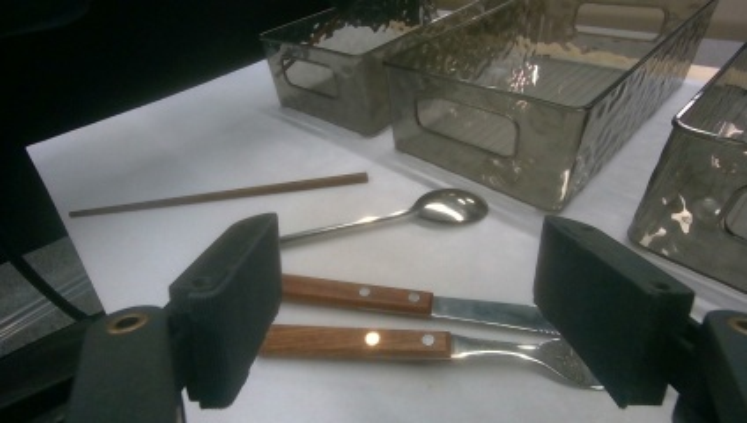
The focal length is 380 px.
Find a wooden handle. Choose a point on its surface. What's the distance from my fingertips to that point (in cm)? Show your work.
Where the fingertips would meet: pixel (403, 233), depth ~ 11.2 cm
Wooden handle: pixel (291, 341), depth ~ 19.2 cm
Forward = object depth - fingertip depth = 19.2 - 11.2 = 8.0 cm
Right of the fingertips ~ -5.0 cm
Down from the fingertips ~ 5.9 cm
Total distance = sqrt(forward**2 + right**2 + down**2) = sqrt(8.0**2 + (-5.0)**2 + 5.9**2) = 11.1 cm
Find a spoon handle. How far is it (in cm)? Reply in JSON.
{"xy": [289, 238], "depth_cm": 26.4}
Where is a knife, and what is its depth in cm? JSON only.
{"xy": [307, 289], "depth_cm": 21.7}
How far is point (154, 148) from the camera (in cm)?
39.3
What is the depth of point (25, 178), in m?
1.04
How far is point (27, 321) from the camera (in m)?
1.08
